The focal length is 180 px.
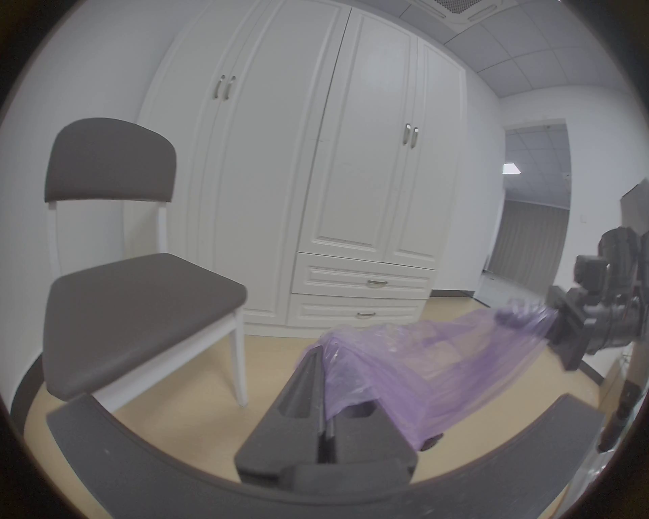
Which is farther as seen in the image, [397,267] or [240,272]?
[397,267]

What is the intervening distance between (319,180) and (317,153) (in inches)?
4.15

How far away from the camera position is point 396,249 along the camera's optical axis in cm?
79.5

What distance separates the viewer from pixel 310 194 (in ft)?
2.09

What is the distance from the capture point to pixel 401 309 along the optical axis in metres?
0.92

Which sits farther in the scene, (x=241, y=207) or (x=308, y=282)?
(x=308, y=282)

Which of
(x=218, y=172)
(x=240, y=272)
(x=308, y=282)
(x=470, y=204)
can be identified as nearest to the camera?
(x=218, y=172)

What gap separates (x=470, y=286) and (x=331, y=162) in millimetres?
2367

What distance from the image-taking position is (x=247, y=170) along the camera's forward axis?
56.0cm

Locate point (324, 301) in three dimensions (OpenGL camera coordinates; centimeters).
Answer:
(0.3, -18.7, -79.1)

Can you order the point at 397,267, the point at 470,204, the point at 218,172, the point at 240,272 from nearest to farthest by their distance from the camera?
the point at 218,172, the point at 240,272, the point at 397,267, the point at 470,204

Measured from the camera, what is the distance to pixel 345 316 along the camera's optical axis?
847 mm

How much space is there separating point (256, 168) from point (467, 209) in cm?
197.1

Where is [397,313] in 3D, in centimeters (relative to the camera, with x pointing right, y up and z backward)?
(41.8, -29.9, -92.1)

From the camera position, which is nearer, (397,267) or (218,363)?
(218,363)

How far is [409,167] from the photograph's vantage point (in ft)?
2.24

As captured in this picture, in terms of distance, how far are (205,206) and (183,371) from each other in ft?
2.06

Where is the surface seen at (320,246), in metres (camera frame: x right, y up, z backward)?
(-0.012, 0.056, -0.708)

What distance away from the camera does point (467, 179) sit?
4.443ft

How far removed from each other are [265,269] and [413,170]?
2.592 feet

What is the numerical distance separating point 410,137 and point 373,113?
0.20 meters

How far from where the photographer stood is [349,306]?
83.1 cm

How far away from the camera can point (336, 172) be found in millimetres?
631
